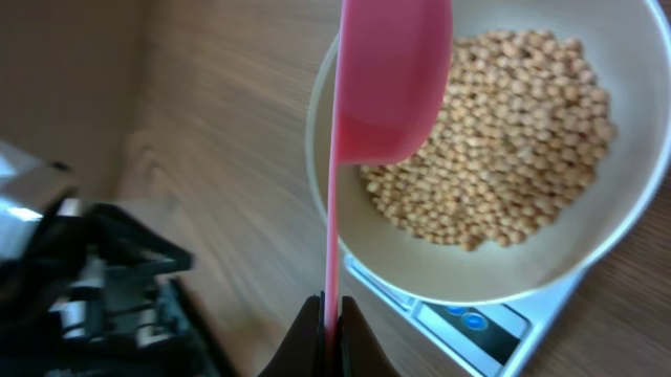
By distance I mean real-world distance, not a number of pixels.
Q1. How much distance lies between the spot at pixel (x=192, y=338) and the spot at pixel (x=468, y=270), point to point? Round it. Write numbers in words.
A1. forty-six centimetres

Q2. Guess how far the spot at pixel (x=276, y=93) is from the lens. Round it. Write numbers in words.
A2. forty-one centimetres

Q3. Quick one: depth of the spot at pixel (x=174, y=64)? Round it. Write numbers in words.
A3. sixty-two centimetres

